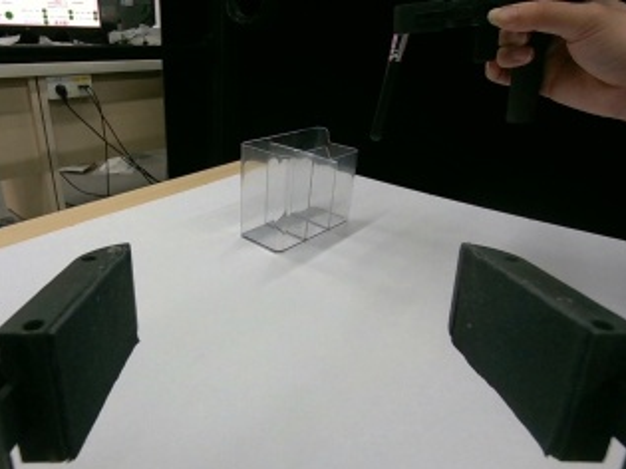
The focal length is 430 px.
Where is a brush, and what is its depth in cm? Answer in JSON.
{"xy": [384, 94], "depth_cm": 41.5}
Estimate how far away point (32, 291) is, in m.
0.359
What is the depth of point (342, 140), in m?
1.241
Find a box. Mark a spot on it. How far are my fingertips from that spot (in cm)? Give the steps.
Where the fingertips would meet: at (296, 267), depth ≈ 11.4 cm
Box: at (297, 185), depth ≈ 42.1 cm
Ahead = object depth - fingertip depth = 42.1 - 11.4 = 30.7 cm
Right of the fingertips ≈ 2.6 cm
Down from the fingertips ≈ -5.9 cm
Distance = sqrt(ahead^2 + right^2 + down^2) = sqrt(30.7^2 + 2.6^2 + (-5.9)^2) = 31.4 cm
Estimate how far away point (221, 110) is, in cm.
149.6
